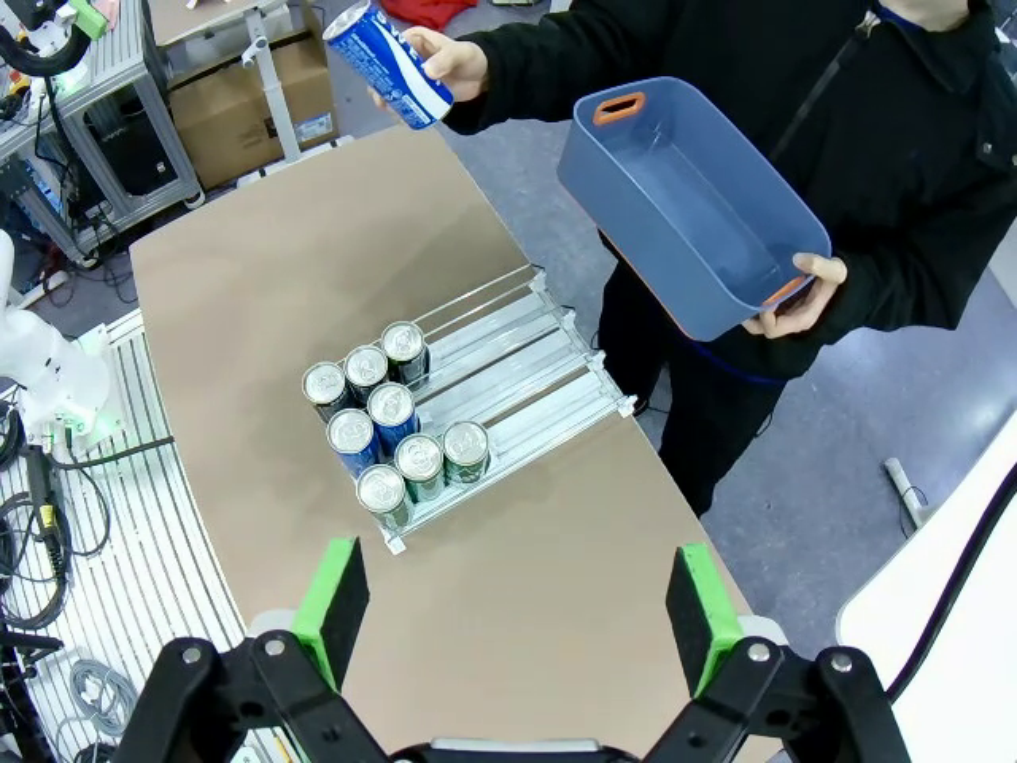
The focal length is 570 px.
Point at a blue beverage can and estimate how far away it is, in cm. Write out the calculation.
Pixel: (351, 428)
Edges: (337, 452), (372, 427)
Span in pixels = √((372 − 337)² + (452 − 427)²) = 43 px
Real span ≈ 4.7 cm
Distance from the camera = focal length × real span / span in pixels = 570 × 4.7 / 43 = 62.3 cm
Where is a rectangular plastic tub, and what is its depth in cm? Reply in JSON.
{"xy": [676, 186], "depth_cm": 63.3}
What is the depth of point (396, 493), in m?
0.584
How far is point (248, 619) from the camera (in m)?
0.648
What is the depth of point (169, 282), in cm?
81.2
